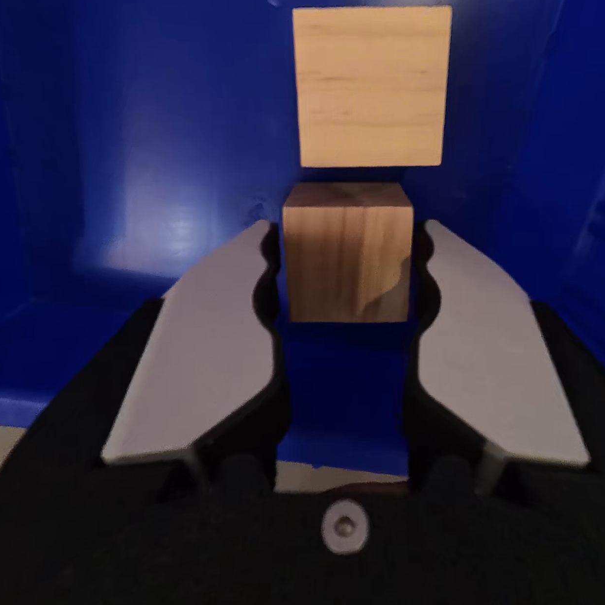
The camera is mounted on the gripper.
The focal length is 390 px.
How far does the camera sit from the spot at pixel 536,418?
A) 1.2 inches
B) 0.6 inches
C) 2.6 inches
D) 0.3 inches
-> C)
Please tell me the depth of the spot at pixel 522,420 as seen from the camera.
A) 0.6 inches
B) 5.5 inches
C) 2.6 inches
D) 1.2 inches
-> C)
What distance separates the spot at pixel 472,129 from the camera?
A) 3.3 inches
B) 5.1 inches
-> B)
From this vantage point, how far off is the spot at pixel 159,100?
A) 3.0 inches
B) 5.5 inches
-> B)
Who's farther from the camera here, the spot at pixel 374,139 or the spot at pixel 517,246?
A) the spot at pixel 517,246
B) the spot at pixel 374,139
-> A)
